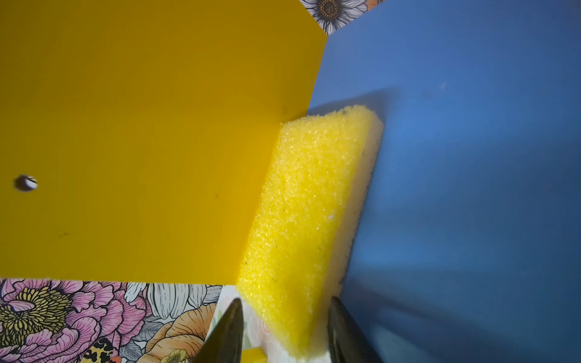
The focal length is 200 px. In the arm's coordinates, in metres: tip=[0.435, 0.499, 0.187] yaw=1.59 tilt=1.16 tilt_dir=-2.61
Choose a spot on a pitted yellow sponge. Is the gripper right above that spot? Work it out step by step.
Pitted yellow sponge: at (295, 259)
Going straight down, the gripper lands at: (296, 308)
Gap right in the image: about 0.000 m
Gap up in the image: about 0.022 m
Image right, in the arm's axes = (cos(yaw), sin(yaw)) = (cos(1.59), sin(1.59)) = (-0.019, 1.000)
Image up, in the arm's axes = (-sin(yaw), cos(yaw)) = (-1.000, -0.019)
Move = gap right * image right + gap up * image up = 0.000 * (-0.019, 1.000) + 0.022 * (-1.000, -0.019) = (-0.022, 0.000) m
Goal = tip + move = (0.435, 0.499) + (-0.022, 0.000) = (0.413, 0.499) m
Distance to move = sqrt((-0.022)^2 + 0.000^2) = 0.022 m
Lined up (within 0.02 m)? 0.022 >= 0.02, so no
